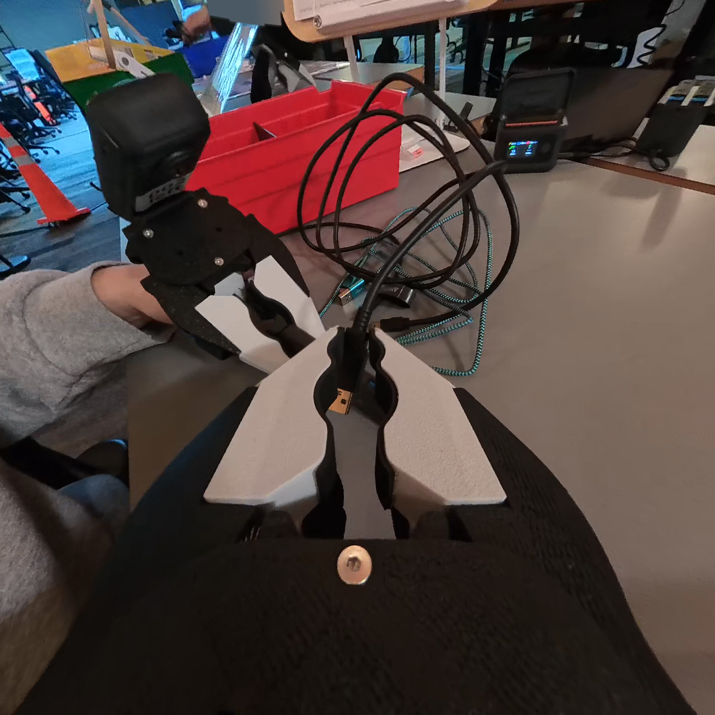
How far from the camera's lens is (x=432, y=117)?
0.608 m

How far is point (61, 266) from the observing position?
2178mm

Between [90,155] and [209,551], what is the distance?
6.057 meters

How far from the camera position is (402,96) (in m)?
0.346

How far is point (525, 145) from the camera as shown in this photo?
37.1 cm

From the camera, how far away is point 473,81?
180.0 centimetres

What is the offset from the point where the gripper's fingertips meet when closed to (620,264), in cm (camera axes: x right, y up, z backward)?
(23.1, 6.8, -10.9)

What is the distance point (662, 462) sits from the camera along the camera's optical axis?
16.2cm

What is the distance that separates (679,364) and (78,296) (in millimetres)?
440

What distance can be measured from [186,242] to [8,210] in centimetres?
511.1

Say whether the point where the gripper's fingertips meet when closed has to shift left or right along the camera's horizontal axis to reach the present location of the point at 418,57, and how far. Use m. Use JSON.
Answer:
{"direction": "right", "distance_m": 0.658}

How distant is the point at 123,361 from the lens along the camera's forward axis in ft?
4.208

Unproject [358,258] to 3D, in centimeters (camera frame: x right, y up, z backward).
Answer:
(0.1, 11.0, -33.2)

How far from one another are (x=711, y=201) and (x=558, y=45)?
2342mm

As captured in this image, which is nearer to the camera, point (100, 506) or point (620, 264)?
point (620, 264)

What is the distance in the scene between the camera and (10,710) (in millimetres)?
168

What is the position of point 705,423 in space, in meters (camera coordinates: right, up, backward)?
(0.199, -0.038, -0.171)

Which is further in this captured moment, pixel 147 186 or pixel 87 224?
pixel 87 224

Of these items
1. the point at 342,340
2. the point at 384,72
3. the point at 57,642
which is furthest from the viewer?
the point at 384,72

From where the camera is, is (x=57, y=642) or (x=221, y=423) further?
(x=57, y=642)

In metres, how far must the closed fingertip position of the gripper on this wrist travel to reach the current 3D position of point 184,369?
0.192

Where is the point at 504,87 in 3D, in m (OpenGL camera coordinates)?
(0.184, 0.338, -0.376)

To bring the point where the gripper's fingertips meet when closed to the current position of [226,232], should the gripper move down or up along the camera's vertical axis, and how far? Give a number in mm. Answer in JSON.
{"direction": "up", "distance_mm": 71}

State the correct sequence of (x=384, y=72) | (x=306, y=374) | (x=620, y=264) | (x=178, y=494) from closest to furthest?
1. (x=178, y=494)
2. (x=306, y=374)
3. (x=620, y=264)
4. (x=384, y=72)

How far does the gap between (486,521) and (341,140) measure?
401mm

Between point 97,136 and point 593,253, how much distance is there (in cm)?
35.9

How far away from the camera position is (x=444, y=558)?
0.167 feet
